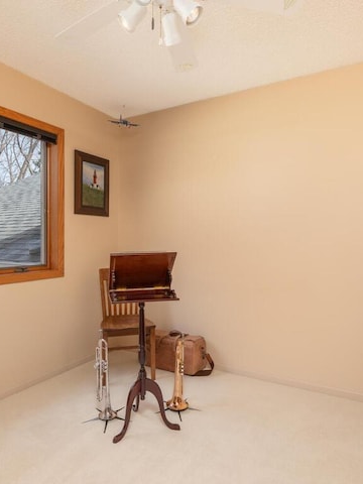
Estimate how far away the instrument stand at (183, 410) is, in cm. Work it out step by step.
Opposite edges: (165, 406), (200, 411)
Actual size ≈ 25.2 cm
Apparent size = √((200 - 165)² + (411 - 406)²) = 35 px
Focal length ≈ 340 px
Depth = focal length × actual size / apparent size = 340 × 25.2 / 35 = 244.8 cm
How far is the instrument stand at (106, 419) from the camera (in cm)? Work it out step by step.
Opposite edges: (82, 422), (123, 407)
Actual size ≈ 30.3 cm
Apparent size = √((123 - 82)² + (422 - 407)²) = 44 px
Depth = focal length × actual size / apparent size = 340 × 30.3 / 44 = 234.1 cm
